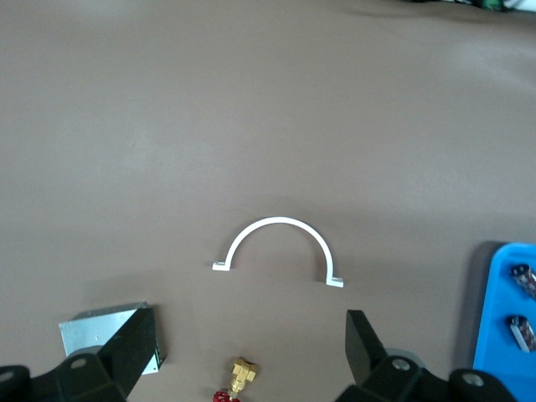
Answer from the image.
<question>Give the lateral move that would center the gripper on the white curved clamp. Report lengths in metres.</question>
<answer>0.102 m right.</answer>
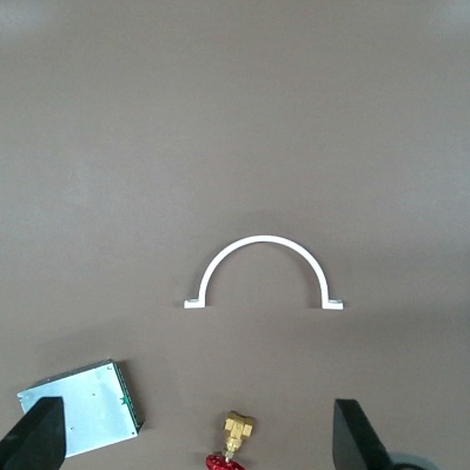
<question>Give the lateral move that would center the gripper on the white curved clamp. Report lengths in metres.</question>
<answer>0.033 m left.</answer>
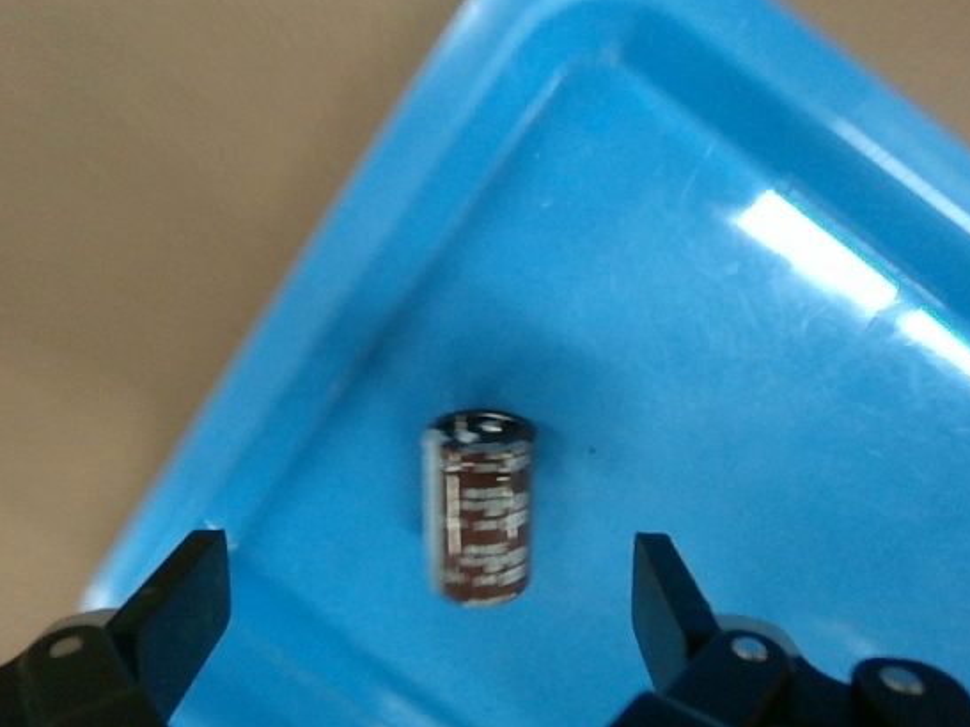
<question>Give the lateral move that would center the gripper on the capacitor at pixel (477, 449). Report lengths in metres.</question>
<answer>0.011 m right.</answer>
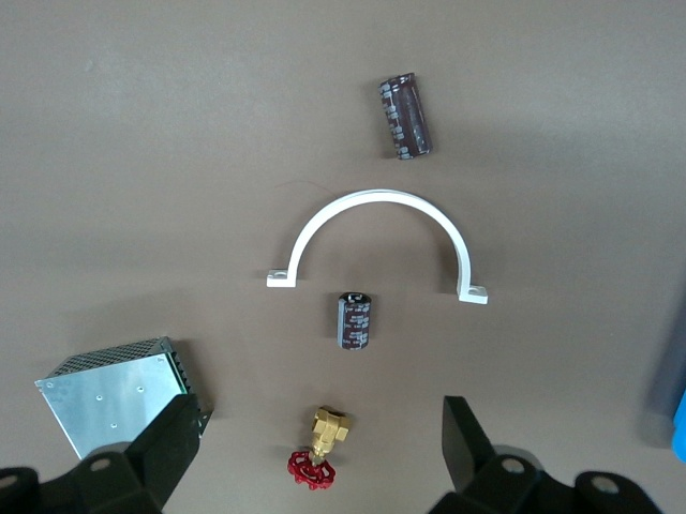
<question>Give the lateral move that would center the gripper on the white curved clamp. Report lengths in metres.</question>
<answer>0.048 m left.</answer>
